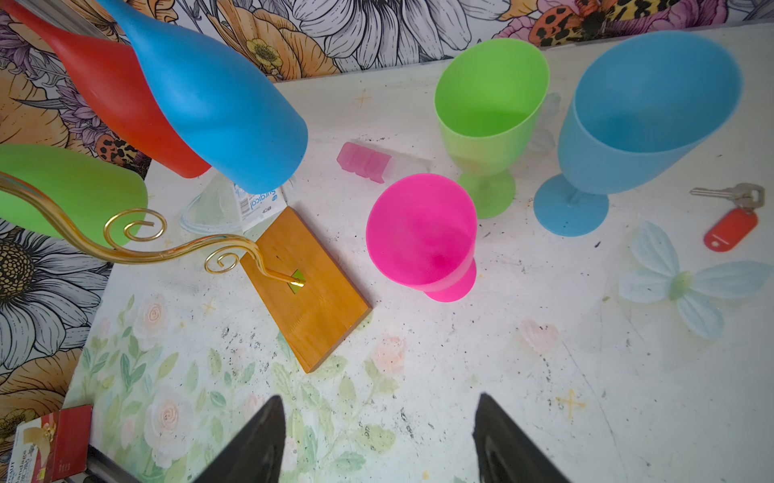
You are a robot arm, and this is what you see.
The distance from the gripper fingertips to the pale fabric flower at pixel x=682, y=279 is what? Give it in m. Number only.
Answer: 0.352
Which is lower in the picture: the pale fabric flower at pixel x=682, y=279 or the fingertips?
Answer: the fingertips
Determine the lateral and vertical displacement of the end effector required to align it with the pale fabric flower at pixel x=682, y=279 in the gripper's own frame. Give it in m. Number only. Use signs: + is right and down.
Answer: [0.302, 0.056]
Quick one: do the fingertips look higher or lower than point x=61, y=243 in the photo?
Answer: lower
